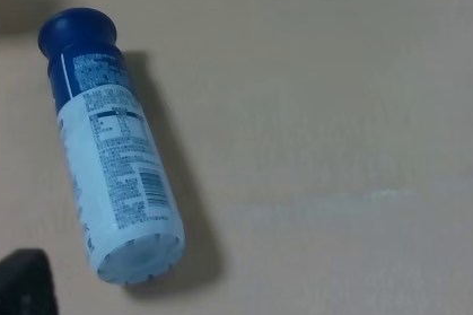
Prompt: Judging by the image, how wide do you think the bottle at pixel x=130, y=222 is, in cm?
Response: 4.6 centimeters

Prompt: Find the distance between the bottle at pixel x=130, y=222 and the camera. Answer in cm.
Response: 35.0 centimeters

